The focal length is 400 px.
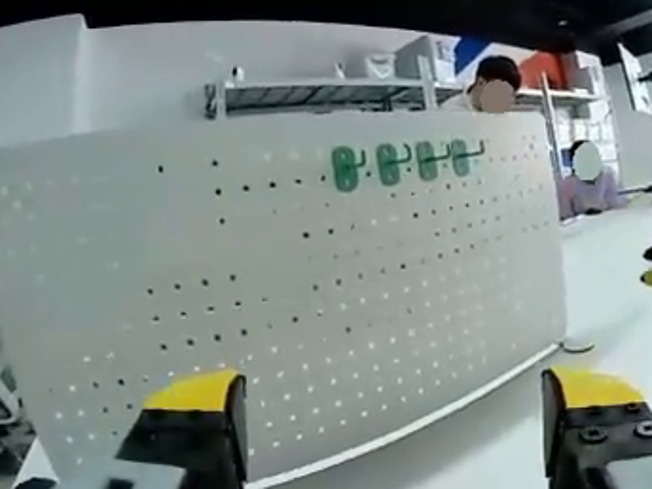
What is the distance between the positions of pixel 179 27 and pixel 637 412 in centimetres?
317.7

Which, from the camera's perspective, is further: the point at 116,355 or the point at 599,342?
the point at 599,342

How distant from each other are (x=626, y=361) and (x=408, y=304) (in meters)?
0.333

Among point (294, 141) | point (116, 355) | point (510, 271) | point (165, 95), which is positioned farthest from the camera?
point (165, 95)

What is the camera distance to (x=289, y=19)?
9.373 ft

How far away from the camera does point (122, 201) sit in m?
0.317

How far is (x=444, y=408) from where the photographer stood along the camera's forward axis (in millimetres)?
459

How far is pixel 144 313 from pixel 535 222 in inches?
19.65

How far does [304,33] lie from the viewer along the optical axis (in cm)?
288.0

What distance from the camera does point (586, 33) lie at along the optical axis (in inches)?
143.63

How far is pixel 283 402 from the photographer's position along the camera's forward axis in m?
0.380

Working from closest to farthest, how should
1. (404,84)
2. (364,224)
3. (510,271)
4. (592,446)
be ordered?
(592,446) < (364,224) < (510,271) < (404,84)

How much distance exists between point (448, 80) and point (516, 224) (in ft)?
9.275

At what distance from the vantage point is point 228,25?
2665 millimetres

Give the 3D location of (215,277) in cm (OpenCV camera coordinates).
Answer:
(-10.0, 3.1, 35.2)

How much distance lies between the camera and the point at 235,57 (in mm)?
2699

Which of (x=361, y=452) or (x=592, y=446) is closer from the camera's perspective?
(x=592, y=446)

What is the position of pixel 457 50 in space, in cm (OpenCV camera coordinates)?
(136.2, -205.0, 373.1)

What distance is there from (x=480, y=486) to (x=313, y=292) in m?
0.250

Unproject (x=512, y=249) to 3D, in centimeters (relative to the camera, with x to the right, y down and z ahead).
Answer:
(24.6, 1.1, 49.3)

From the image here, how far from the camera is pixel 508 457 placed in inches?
13.32

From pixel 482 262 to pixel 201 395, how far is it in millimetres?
435

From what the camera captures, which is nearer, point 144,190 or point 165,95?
point 144,190
